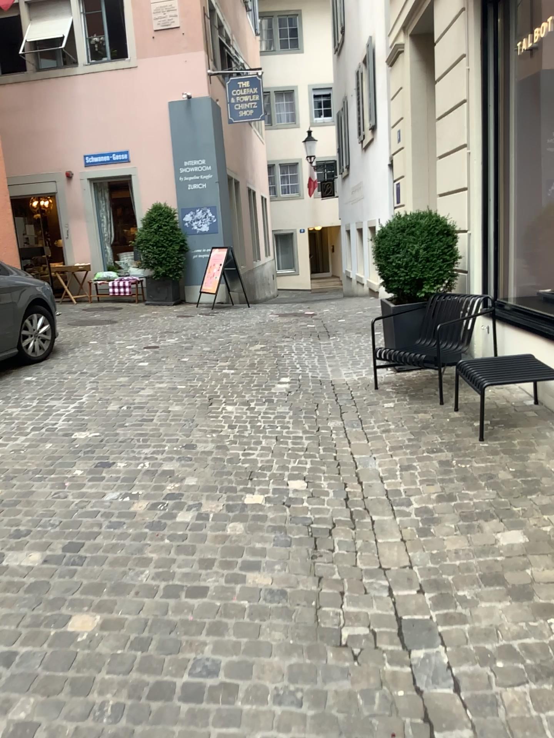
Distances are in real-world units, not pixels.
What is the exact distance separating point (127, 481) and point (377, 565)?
154 cm

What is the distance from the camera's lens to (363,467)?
366 centimetres

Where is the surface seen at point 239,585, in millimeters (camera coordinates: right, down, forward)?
(-149, 926, 2529)

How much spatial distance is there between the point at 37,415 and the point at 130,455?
1169 millimetres

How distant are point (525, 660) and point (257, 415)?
2787 millimetres

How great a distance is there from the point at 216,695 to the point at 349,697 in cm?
42

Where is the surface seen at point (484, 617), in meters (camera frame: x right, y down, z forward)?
(0.78, 0.95, 2.28)

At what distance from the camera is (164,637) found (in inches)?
87.1

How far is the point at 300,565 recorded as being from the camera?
268cm

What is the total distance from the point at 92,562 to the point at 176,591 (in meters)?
0.45

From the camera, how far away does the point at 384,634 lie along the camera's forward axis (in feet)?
7.36

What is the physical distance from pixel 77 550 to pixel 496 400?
3149 mm

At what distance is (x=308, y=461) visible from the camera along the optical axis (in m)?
3.77

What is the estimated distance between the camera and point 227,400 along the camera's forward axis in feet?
16.2

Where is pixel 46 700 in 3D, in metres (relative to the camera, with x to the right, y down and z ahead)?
(-0.72, 1.07, 1.92)

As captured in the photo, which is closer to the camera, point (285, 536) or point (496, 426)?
point (285, 536)

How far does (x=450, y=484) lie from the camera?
333cm

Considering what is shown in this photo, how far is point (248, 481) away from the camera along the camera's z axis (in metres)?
3.50

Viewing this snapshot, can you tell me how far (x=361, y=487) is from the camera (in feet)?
11.2
